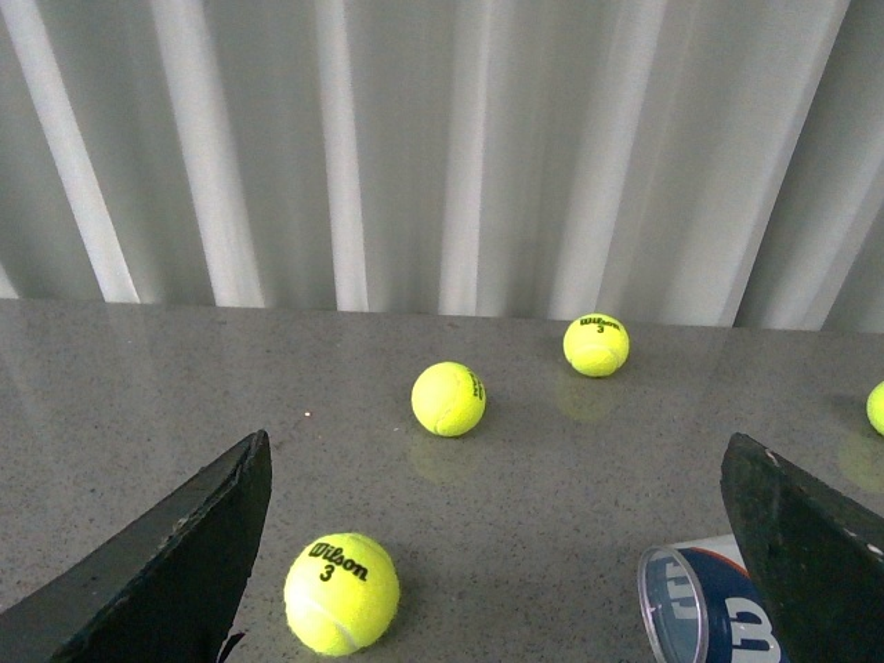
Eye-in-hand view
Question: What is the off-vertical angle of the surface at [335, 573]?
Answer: roughly 78 degrees

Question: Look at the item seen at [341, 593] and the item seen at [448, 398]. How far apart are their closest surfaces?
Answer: roughly 6.0 inches

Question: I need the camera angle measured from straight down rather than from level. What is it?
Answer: roughly 60 degrees

